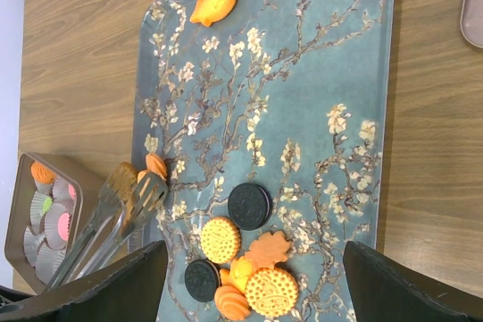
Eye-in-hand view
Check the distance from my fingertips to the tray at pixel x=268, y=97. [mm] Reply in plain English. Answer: 223 mm, roughly.
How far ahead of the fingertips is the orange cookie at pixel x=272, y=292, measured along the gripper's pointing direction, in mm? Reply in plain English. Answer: Around 52 mm forward.
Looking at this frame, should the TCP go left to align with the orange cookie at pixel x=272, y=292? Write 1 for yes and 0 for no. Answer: 0
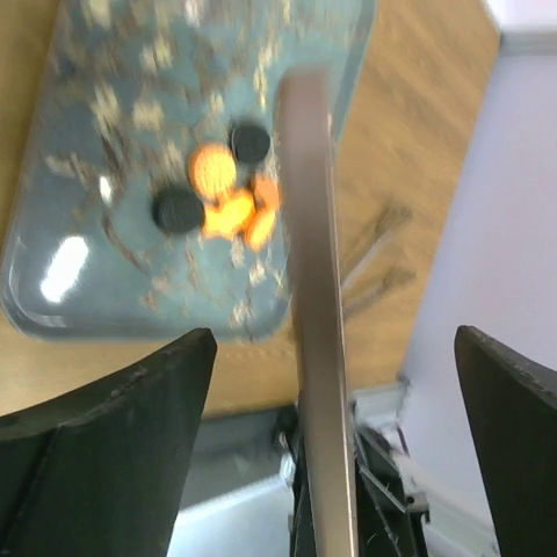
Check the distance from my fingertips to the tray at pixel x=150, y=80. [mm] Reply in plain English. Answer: 317 mm, roughly.
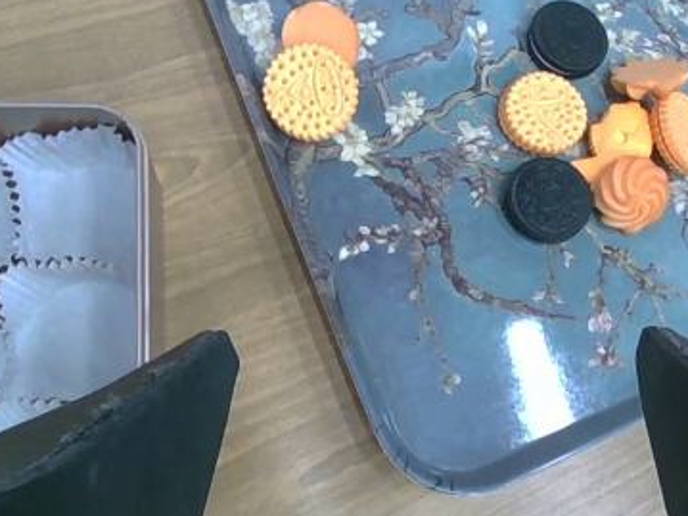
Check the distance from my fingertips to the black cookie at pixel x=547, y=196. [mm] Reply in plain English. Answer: 250 mm, roughly.
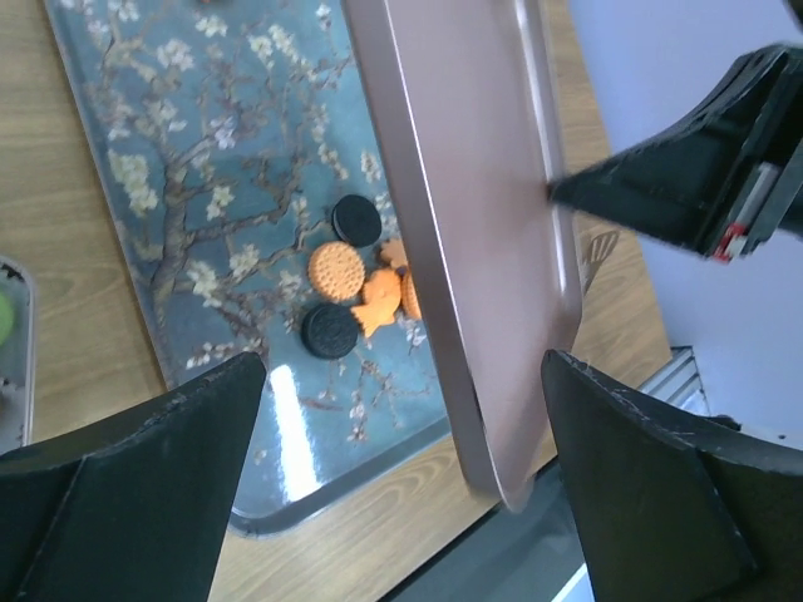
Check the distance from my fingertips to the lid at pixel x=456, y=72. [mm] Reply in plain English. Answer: 116 mm, roughly.
